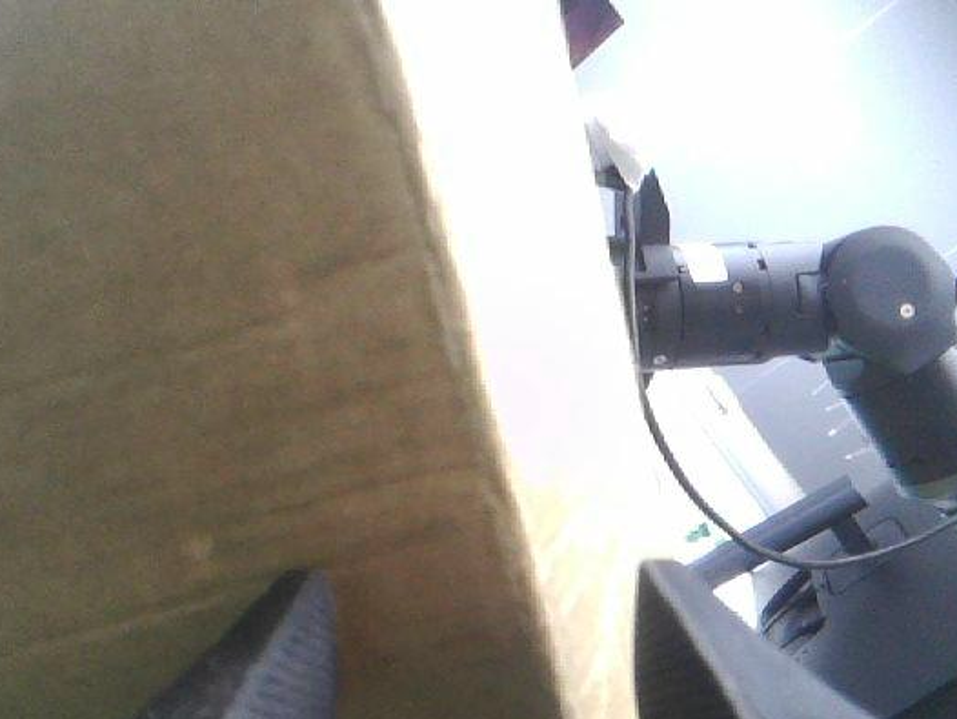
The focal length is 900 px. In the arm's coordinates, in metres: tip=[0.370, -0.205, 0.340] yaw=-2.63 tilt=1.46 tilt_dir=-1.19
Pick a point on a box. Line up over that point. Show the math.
Box: at (139, 328)
Going straight down, the gripper lands at: (486, 628)
Offset right in the picture ~ -0.057 m
Offset up in the picture ~ 0.015 m
Picture right, in the arm's axes = (cos(yaw), sin(yaw)) = (cos(-2.63), sin(-2.63)) = (-0.872, -0.490)
Picture up, in the arm's axes = (-sin(yaw), cos(yaw)) = (0.490, -0.872)
Move = offset right * picture right + offset up * picture up = -0.057 * (-0.872, -0.490) + 0.015 * (0.490, -0.872) = (0.057, 0.015) m
Target = tip + move = (0.370, -0.205) + (0.057, 0.015) = (0.427, -0.190) m
Length of the move = sqrt(0.057**2 + 0.015**2) = 0.059 m
Lined up before the move (within 0.02 m)? 0.059 >= 0.02, so no
